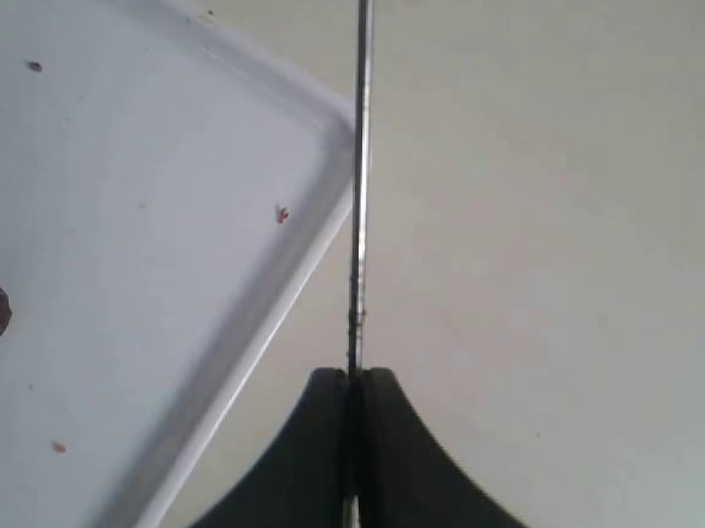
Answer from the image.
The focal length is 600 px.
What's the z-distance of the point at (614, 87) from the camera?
28 cm
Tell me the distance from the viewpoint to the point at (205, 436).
22 cm
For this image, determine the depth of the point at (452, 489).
8 cm
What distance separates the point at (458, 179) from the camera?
26 cm
